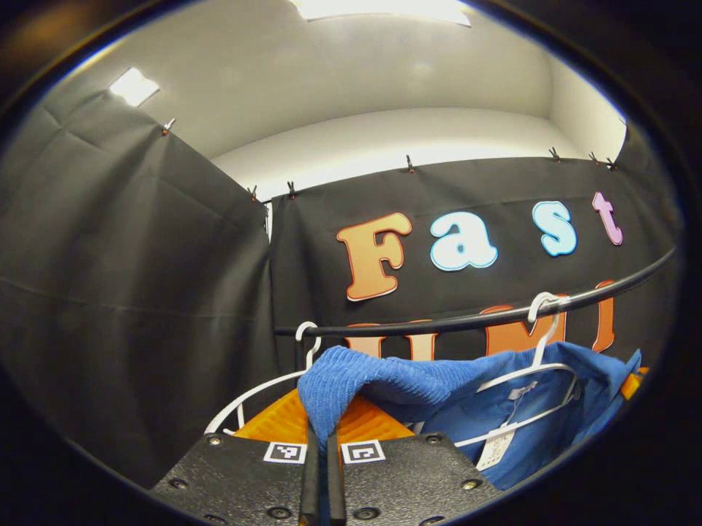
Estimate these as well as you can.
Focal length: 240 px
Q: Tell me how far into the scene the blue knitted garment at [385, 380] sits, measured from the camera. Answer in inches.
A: ~3.9 in.
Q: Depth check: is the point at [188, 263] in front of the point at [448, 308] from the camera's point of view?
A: Yes.
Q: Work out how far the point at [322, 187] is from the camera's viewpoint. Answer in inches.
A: ~37.1 in.
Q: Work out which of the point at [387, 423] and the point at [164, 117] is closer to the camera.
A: The point at [387, 423].
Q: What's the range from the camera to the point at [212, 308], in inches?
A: ~21.4 in.
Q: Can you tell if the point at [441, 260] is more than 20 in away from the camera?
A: Yes.
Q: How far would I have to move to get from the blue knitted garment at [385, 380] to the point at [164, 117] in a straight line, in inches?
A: ~89.7 in.
